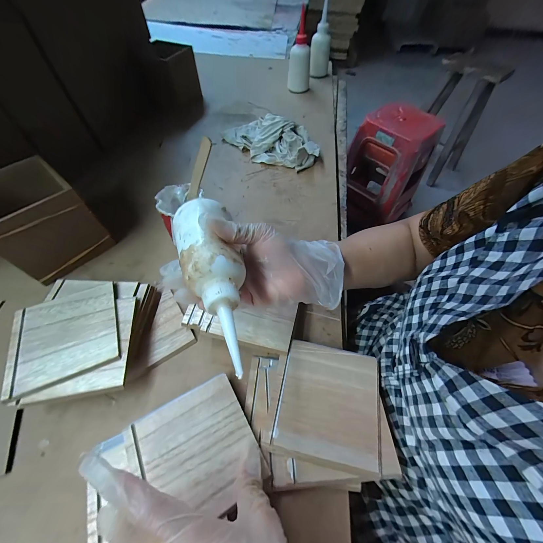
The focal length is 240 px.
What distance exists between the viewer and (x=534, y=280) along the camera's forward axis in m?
0.138

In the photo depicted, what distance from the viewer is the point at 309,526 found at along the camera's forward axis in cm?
22.4

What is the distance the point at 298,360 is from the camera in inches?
10.85

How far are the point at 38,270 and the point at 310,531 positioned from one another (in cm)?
44.0

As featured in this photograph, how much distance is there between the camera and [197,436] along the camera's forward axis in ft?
0.781

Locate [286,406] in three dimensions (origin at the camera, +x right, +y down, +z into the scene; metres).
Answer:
(0.015, 0.140, 0.250)

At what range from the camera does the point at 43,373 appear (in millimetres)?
251

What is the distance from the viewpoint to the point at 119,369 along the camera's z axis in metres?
0.257

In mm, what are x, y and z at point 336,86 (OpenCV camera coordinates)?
(205, -586, 766)

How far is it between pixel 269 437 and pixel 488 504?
0.530 ft

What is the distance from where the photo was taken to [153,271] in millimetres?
374

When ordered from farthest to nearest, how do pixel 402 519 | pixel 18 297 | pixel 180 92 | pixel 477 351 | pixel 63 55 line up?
1. pixel 180 92
2. pixel 63 55
3. pixel 18 297
4. pixel 402 519
5. pixel 477 351

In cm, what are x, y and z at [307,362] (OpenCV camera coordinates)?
(4.0, 10.3, 27.5)

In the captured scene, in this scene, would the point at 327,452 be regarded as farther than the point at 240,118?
No

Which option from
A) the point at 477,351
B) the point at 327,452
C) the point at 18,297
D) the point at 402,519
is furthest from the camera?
the point at 18,297

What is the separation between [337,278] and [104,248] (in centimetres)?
36.1

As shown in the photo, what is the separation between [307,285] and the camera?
0.807ft

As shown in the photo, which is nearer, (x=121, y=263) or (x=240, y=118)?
(x=121, y=263)

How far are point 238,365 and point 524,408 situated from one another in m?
0.160

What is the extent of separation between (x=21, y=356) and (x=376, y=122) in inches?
51.88

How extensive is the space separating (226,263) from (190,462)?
190mm

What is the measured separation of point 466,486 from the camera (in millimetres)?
160

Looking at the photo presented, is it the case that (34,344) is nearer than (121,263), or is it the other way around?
(34,344)
